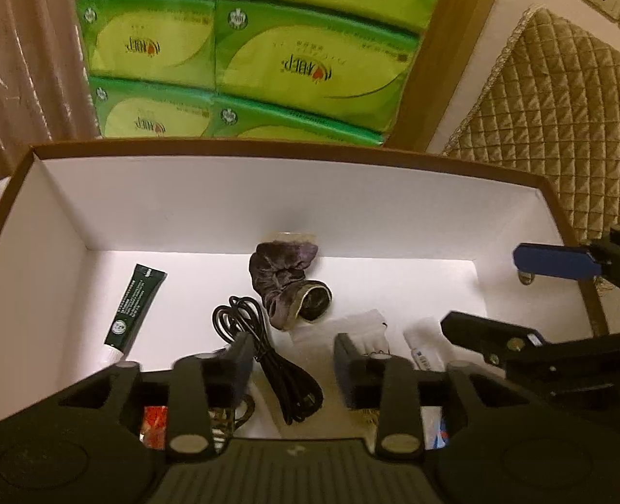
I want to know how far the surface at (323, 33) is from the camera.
19.4 centimeters
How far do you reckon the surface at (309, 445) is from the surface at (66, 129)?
135.6 centimeters
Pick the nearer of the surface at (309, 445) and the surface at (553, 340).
The surface at (309, 445)
